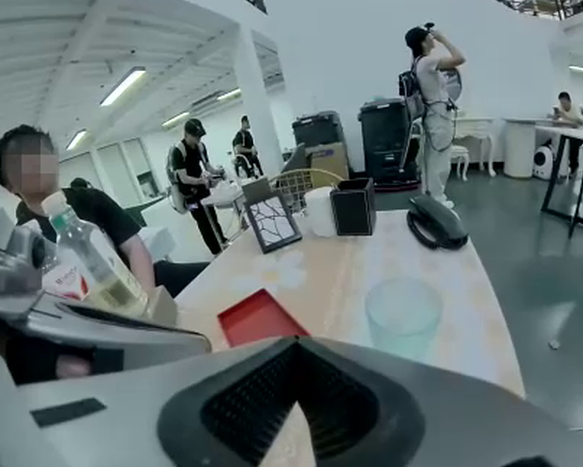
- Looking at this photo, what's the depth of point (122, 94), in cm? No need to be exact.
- 279 cm from the camera.
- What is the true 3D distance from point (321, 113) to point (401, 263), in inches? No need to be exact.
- Close to 98 in.
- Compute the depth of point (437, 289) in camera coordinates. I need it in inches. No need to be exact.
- Depth: 12 in.
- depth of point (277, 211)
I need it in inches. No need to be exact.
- Approximately 23 in.
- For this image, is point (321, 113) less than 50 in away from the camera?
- no
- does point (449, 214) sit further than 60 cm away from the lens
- no
